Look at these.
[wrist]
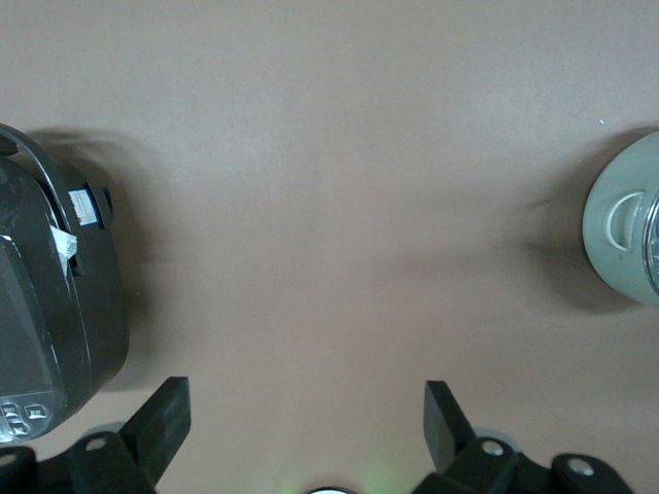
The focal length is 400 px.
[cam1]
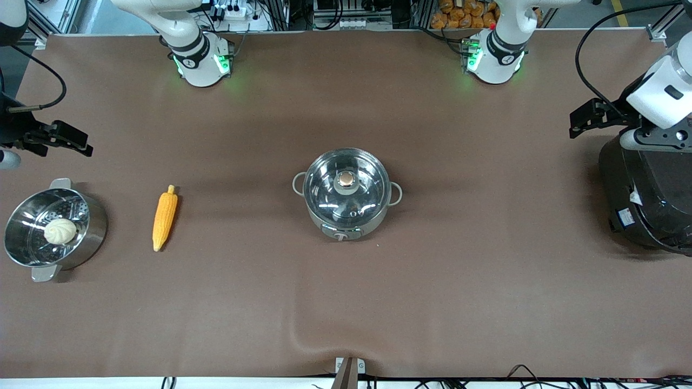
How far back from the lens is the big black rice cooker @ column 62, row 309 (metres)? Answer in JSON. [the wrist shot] {"estimate_m": 0.453}
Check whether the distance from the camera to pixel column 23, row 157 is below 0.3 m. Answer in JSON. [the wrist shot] {"estimate": false}
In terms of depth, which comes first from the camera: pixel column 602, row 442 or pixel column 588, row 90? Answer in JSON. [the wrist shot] {"estimate": "pixel column 588, row 90"}
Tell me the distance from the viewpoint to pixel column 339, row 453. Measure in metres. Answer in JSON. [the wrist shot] {"estimate_m": 0.680}
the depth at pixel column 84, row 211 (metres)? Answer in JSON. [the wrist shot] {"estimate_m": 0.499}
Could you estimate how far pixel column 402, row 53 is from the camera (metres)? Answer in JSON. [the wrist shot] {"estimate_m": 0.540}
